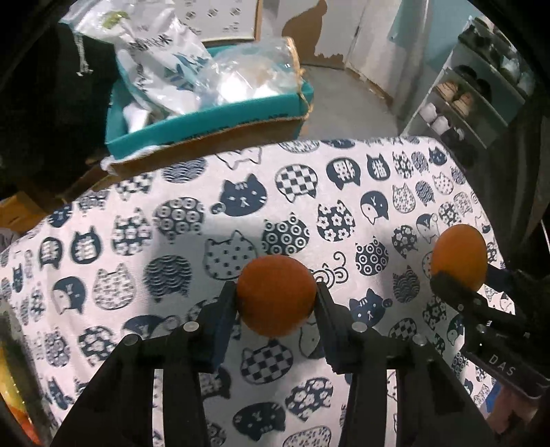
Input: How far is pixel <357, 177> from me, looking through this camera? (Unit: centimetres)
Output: It's 19.9 centimetres away.
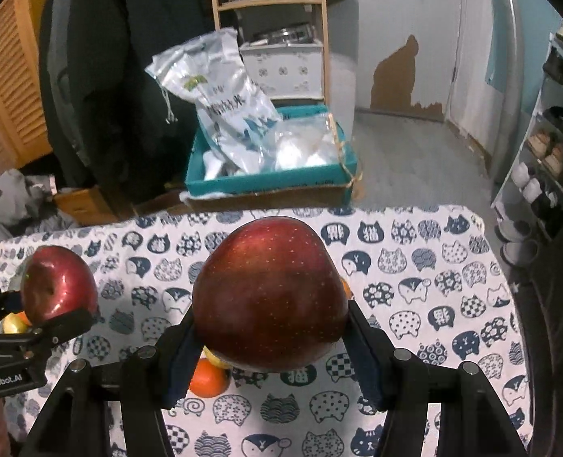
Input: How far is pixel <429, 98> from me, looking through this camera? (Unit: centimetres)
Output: It's 130.4 centimetres away.
